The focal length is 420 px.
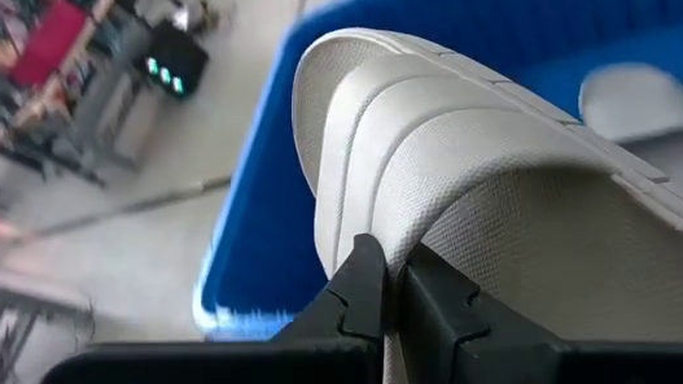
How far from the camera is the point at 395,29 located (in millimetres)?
520

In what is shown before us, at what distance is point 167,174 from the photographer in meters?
3.153

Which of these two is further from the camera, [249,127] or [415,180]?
[249,127]

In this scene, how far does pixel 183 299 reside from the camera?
2.331 m

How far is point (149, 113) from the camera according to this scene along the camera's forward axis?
3.863m

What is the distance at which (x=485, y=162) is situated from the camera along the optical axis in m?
0.094

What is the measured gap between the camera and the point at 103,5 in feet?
10.831

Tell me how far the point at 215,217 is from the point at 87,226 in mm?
1756

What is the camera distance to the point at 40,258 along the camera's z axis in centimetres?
379.6

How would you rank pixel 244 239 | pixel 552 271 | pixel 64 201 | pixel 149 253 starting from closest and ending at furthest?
pixel 552 271
pixel 244 239
pixel 149 253
pixel 64 201

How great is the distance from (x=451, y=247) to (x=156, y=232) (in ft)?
9.887

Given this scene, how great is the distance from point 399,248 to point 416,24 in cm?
46.6

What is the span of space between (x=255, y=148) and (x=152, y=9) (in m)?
4.801

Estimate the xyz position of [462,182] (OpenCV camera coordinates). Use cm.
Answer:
(2.6, -0.2, 9.1)

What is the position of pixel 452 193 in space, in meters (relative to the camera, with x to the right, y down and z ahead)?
(0.024, 0.000, 0.090)

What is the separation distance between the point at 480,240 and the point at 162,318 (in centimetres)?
255.3

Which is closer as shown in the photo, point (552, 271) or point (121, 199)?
point (552, 271)

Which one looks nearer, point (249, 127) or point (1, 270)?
point (249, 127)

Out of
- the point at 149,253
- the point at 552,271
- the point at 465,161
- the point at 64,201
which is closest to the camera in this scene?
the point at 465,161

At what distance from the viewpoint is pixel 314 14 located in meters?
0.571

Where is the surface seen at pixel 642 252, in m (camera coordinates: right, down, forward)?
(0.088, 0.018, 0.119)

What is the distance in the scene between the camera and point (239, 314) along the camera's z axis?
1.477 feet

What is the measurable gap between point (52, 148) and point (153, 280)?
1702mm
